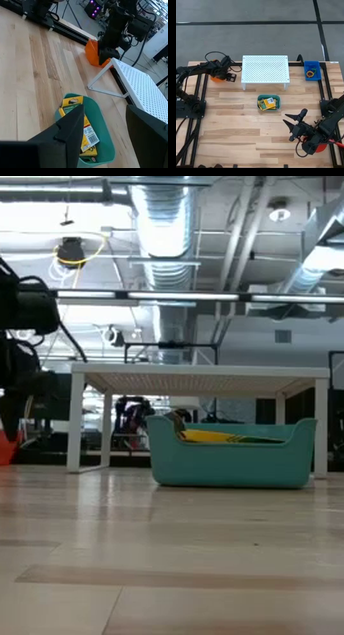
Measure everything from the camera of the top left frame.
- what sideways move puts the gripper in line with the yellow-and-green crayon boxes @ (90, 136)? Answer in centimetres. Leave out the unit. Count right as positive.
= -1.2
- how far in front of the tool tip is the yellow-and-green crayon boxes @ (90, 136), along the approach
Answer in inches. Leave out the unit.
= 6.9
